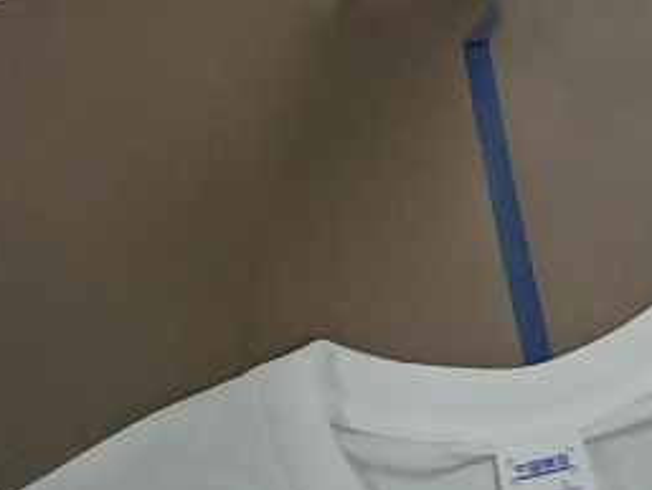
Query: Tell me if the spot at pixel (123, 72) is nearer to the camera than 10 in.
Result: No
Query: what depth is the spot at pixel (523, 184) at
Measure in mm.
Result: Roughly 433 mm from the viewpoint.
